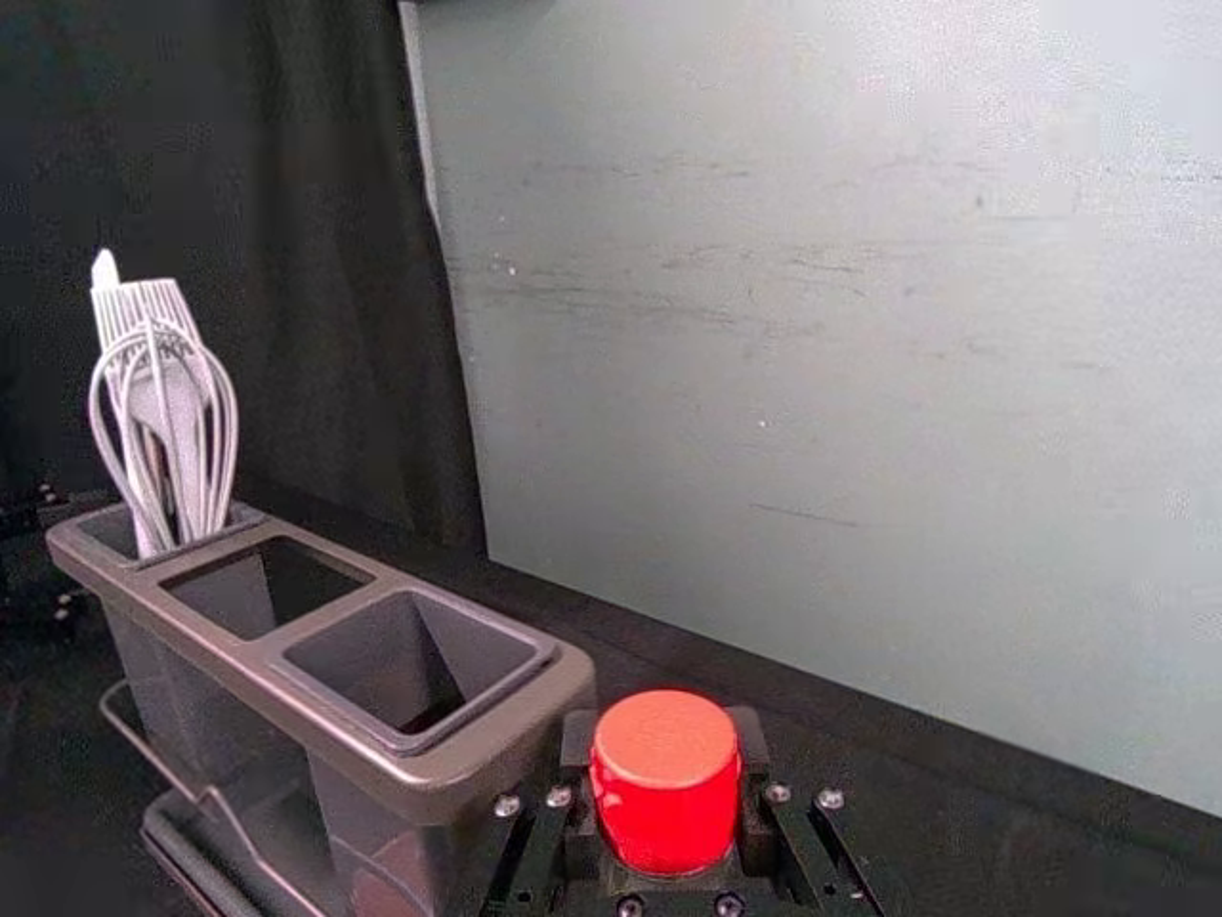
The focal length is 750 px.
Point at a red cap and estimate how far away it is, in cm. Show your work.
Position in the image: (665, 780)
Endpoints: (666, 690), (666, 875)
Apparent span = 875 - 690 = 185 px
Actual span ~ 3.2 cm
Distance = focal length * actual span / apparent span = 750 * 3.2 / 185 = 13.0 cm
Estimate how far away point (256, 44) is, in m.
0.776
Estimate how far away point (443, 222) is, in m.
0.920
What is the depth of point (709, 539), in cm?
83.7
